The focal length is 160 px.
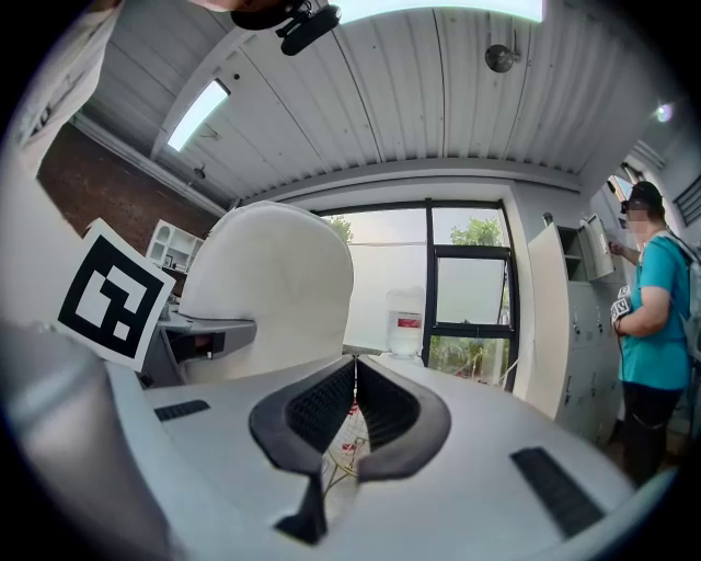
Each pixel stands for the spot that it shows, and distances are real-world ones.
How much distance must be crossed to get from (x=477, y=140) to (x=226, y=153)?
10.160ft

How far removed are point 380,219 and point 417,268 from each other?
815 millimetres

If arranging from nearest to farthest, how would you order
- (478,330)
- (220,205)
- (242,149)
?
1. (478,330)
2. (242,149)
3. (220,205)

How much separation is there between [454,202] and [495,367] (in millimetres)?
1934

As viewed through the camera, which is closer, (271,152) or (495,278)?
(495,278)

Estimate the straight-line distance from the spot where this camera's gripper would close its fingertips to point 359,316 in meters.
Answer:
1.750

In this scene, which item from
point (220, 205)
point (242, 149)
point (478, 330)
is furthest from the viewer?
point (220, 205)

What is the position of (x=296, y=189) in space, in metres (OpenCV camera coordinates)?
(-0.827, -1.245, 2.180)

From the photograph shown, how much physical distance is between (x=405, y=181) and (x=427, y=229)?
612 mm

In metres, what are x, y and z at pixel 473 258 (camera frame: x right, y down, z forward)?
(1.278, -0.174, 1.522)

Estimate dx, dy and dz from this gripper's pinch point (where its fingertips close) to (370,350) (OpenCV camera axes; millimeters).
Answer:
(195, 752, 1554)

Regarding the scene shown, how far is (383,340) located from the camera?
1645 mm

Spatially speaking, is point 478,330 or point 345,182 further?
point 345,182

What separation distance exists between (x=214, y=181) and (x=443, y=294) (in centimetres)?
388.1

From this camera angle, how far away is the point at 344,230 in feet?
7.291

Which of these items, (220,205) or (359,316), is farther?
(220,205)

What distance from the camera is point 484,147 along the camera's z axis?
1218 millimetres

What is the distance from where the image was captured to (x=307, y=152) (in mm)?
1723

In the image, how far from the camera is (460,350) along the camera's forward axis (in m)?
1.443

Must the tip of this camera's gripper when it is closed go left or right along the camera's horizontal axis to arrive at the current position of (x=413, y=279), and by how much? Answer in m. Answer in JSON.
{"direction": "right", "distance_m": 0.654}

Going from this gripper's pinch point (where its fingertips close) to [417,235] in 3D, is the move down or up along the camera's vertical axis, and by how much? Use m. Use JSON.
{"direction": "up", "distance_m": 0.515}

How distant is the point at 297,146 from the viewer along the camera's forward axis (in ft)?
5.322

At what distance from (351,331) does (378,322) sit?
328mm

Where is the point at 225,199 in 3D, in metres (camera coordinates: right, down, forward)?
(-2.626, -1.529, 2.720)

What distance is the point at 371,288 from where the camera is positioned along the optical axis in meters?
1.846

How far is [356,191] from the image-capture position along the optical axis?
1.921 metres

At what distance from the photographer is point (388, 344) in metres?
1.058
